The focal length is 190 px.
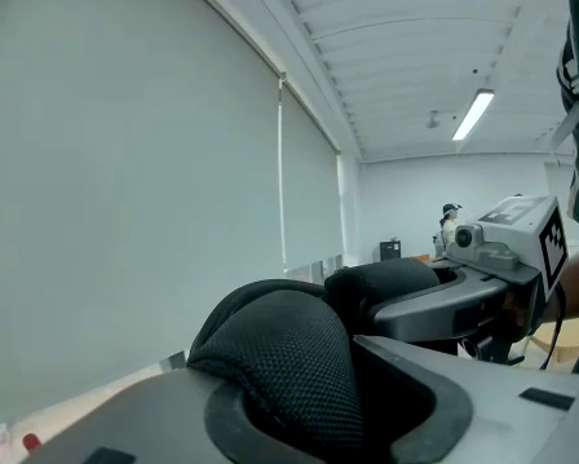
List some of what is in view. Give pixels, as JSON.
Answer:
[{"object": "black padded strap", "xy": [286, 367]}]

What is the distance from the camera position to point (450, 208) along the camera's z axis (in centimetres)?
246.0

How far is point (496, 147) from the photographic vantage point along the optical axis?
2.501m

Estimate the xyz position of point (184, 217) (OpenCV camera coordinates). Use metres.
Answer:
(-0.458, -0.062, 0.832)

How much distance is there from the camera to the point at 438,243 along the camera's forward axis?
2.420 m

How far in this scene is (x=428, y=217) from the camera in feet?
11.201

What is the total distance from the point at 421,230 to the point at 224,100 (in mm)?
4043

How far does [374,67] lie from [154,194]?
2.451 meters

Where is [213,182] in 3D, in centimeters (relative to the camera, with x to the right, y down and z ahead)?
(-38.8, -24.8, 98.6)

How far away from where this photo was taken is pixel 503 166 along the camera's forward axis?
2565 millimetres

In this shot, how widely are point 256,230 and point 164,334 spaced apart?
0.763m

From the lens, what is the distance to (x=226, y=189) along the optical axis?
1063mm

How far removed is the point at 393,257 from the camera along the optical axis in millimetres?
3368

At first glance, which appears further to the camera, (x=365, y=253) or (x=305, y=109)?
(x=365, y=253)

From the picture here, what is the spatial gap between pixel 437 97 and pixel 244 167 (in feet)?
9.261

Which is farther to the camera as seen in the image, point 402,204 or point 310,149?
point 402,204

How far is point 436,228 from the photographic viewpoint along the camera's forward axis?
332.3 cm
